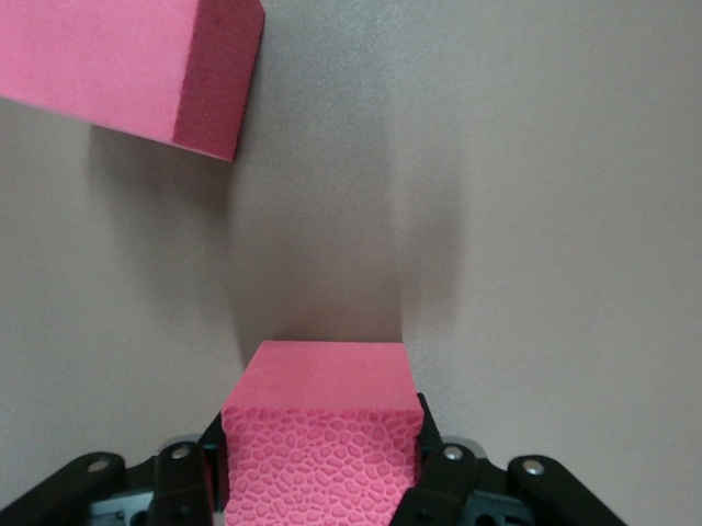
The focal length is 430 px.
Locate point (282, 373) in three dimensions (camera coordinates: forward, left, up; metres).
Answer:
(0.146, 0.025, -0.036)

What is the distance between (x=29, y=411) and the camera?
0.186 metres

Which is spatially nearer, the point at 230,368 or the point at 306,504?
the point at 306,504

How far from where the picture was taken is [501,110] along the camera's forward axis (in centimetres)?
16.8

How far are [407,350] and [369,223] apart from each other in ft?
0.187

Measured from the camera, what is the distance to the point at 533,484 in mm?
100

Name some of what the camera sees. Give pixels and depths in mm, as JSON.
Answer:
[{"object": "red block", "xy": [324, 379], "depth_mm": 141}]

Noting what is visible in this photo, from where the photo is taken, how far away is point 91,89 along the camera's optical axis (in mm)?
109

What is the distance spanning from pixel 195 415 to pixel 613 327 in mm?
186

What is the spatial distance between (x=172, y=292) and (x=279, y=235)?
0.169 ft

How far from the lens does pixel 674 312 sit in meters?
0.181

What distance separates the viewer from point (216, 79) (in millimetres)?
131

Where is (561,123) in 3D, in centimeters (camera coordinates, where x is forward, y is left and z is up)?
(16.9, -8.3, 5.8)

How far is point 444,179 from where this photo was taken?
0.563ft

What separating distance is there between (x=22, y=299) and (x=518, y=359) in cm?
21.4

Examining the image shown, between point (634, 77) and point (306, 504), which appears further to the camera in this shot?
point (634, 77)

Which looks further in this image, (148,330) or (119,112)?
(148,330)

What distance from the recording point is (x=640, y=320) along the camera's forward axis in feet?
0.595
